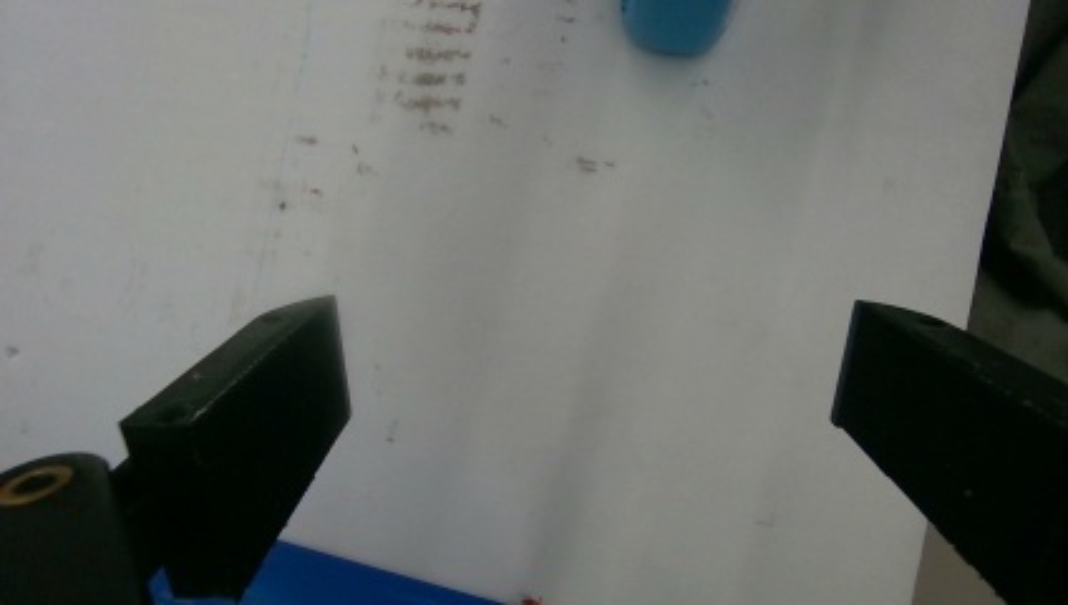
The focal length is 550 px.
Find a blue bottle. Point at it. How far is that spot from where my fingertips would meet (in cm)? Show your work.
Where the fingertips would meet: at (581, 339), depth ≈ 11.4 cm
Blue bottle: at (661, 34), depth ≈ 21.7 cm
Forward = object depth - fingertip depth = 21.7 - 11.4 = 10.3 cm
Right of the fingertips ≈ 4.1 cm
Down from the fingertips ≈ -11.4 cm
Total distance = √(forward² + right² + down²) = √(10.3² + 4.1² + (-11.4)²) = 15.9 cm
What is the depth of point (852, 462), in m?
0.219
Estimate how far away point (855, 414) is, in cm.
9.2
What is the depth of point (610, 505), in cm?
22.6
